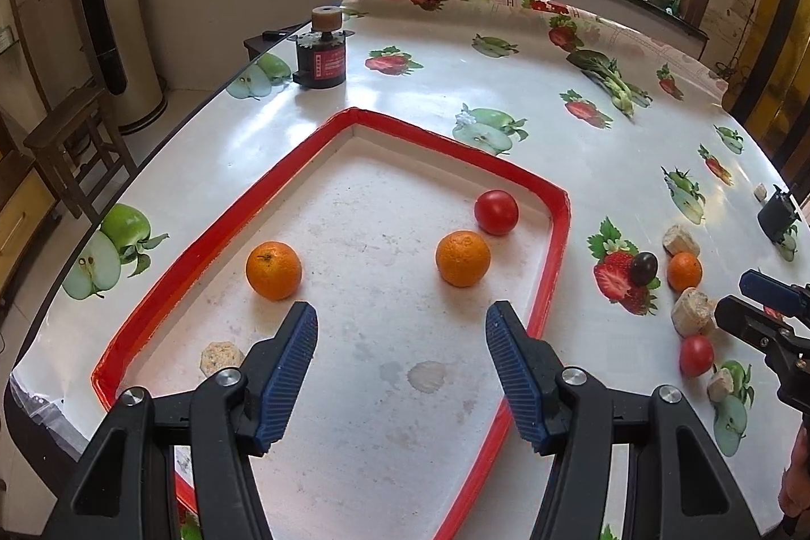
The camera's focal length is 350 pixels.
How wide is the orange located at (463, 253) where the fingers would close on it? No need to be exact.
roughly 0.03 m

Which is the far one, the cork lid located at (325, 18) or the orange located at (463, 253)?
the cork lid

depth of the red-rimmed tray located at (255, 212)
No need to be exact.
roughly 0.24 m

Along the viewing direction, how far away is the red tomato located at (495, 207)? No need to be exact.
roughly 0.24 m

